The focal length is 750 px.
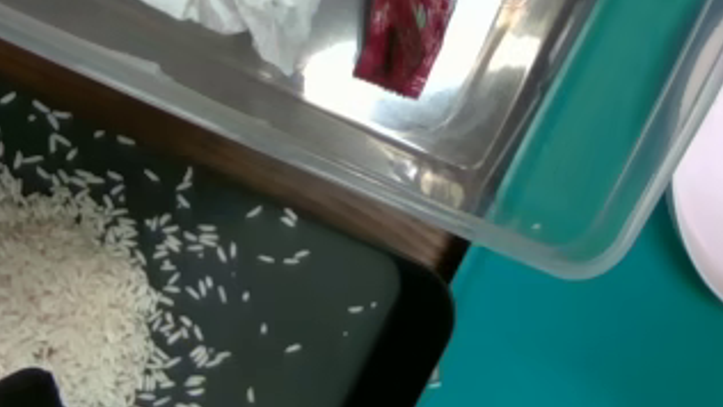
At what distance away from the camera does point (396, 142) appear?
30.9 cm

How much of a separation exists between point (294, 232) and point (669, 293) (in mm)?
188

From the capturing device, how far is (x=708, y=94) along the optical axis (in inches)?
8.61

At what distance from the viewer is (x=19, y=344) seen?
297 millimetres

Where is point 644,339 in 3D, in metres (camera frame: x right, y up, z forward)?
(0.140, -0.067, 0.361)

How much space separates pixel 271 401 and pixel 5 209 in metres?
0.130

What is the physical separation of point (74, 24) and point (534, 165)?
192mm

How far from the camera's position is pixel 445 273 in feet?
1.090

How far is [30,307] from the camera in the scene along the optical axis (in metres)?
0.295

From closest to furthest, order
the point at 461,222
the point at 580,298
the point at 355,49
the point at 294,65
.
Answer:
the point at 461,222 < the point at 294,65 < the point at 355,49 < the point at 580,298

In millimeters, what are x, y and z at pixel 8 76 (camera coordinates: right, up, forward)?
(-127, 46, 275)

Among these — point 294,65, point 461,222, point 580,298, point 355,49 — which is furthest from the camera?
point 580,298

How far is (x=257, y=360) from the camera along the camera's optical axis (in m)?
0.320

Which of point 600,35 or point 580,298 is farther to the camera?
point 580,298

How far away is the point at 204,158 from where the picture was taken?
29.7cm

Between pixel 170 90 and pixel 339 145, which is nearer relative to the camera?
pixel 170 90

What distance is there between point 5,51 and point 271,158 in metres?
0.102

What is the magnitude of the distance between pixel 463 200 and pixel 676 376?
15.5 centimetres

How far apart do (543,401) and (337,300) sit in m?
0.116

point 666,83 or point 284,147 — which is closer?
point 666,83

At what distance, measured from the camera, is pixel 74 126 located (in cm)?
28.2

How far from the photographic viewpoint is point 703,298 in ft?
1.191

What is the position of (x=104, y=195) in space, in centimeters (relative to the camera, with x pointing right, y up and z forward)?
(-9.7, 0.4, 29.1)
